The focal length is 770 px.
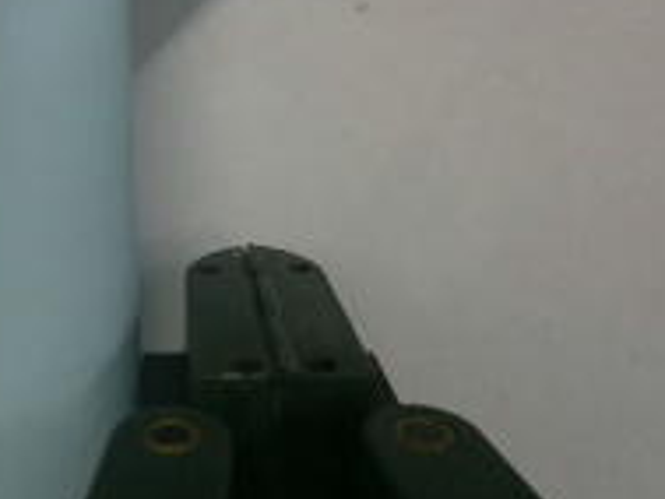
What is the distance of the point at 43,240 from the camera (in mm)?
85

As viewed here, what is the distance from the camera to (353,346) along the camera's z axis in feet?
0.265

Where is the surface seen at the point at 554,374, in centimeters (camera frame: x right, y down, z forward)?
(3.3, 1.9, 12.5)

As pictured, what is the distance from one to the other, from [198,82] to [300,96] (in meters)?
0.017

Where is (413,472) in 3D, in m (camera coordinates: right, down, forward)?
(0.006, 0.019, 0.066)

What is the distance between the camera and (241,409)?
0.073 m

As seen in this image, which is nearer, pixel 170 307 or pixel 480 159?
pixel 170 307

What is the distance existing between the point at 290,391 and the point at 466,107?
7.5 centimetres

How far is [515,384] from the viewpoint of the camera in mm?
123

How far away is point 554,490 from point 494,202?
0.148 feet

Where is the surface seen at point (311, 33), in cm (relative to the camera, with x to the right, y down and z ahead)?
(-0.4, -3.6, 13.0)

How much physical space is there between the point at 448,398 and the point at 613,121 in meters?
0.056

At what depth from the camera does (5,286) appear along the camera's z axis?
0.083m

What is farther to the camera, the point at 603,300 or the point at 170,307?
the point at 603,300

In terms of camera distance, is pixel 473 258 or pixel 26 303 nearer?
pixel 26 303

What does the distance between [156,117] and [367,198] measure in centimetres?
3.6

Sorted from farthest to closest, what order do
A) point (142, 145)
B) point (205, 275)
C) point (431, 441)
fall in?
point (142, 145)
point (205, 275)
point (431, 441)

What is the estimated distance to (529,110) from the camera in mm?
136

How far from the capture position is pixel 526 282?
128 mm

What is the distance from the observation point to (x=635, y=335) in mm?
130

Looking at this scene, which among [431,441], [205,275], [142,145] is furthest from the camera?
[142,145]

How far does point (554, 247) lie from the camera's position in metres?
0.131
